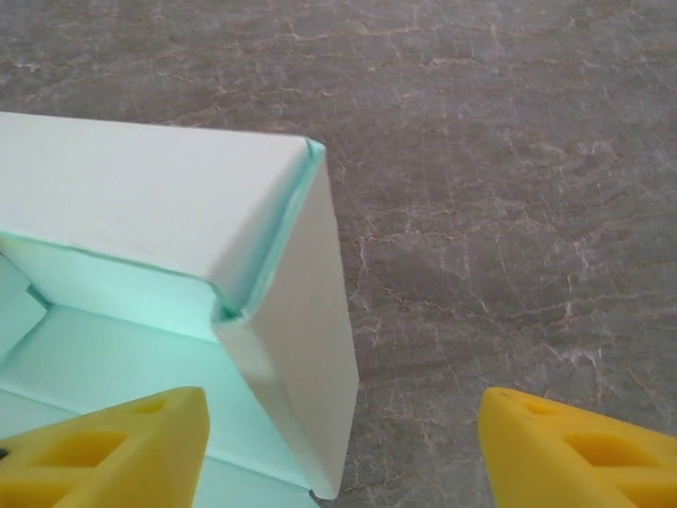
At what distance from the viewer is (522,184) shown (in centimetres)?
29.7

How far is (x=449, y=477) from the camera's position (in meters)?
0.232

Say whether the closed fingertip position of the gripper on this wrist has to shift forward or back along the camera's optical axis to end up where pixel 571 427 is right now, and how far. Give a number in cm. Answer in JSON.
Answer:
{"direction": "back", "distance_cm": 2.2}

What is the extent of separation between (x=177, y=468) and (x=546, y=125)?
0.331 meters

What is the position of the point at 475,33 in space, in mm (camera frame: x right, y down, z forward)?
(113, -185, 349)

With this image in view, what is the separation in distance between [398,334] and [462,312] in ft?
0.145

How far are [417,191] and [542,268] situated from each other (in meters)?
0.099

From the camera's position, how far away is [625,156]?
0.303 m

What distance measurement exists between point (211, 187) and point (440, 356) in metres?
0.219

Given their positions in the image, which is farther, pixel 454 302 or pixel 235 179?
pixel 454 302

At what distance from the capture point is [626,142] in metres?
0.307

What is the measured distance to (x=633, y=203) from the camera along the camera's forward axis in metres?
0.289

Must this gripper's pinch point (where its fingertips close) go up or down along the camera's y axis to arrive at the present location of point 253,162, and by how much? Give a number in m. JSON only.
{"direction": "up", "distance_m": 0.051}

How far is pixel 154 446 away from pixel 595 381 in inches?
10.28

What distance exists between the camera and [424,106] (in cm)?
32.3

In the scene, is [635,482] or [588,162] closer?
[635,482]

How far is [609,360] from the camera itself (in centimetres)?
25.3

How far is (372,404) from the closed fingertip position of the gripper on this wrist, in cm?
16.5

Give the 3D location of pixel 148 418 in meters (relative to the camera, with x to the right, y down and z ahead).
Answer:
(-0.035, 0.031, 0.075)

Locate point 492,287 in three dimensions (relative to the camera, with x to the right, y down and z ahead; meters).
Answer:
(0.098, 0.024, 0.271)

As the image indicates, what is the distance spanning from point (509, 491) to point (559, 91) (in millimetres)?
331

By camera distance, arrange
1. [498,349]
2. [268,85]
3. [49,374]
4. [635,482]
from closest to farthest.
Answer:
1. [635,482]
2. [49,374]
3. [498,349]
4. [268,85]

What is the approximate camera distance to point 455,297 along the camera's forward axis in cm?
26.9

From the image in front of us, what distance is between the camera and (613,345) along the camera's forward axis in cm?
25.6

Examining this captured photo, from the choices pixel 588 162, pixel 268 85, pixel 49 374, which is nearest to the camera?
pixel 49 374

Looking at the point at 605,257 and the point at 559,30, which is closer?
the point at 605,257

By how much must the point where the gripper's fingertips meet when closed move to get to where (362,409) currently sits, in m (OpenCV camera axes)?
(0.011, 0.059, 0.153)
